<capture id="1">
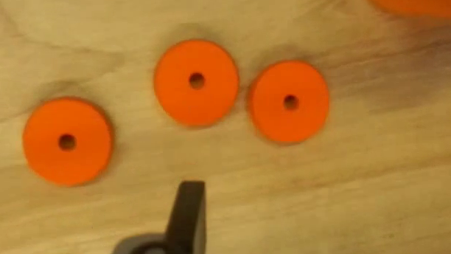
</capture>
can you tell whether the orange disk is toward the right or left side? left
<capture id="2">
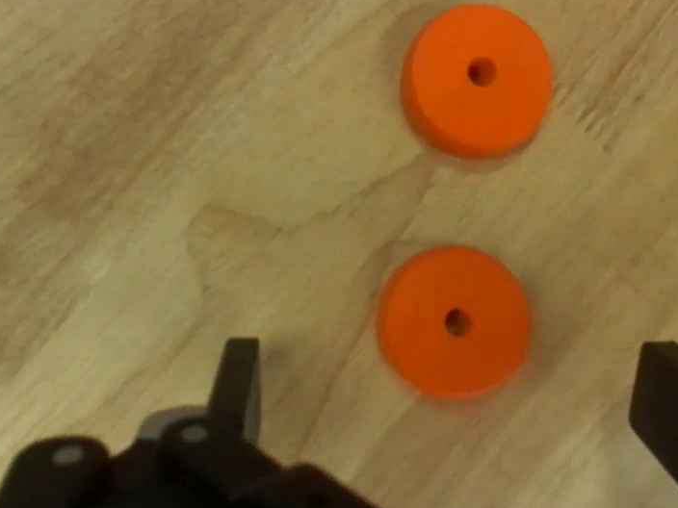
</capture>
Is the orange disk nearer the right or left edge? right
